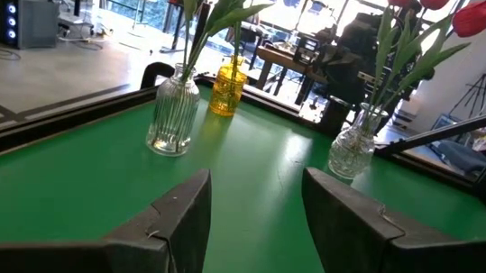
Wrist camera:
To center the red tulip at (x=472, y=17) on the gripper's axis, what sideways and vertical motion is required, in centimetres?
Right 29.7 cm / up 6.7 cm.
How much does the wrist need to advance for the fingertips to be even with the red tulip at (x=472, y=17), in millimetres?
299 mm.
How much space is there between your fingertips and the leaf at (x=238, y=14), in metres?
0.319 m.
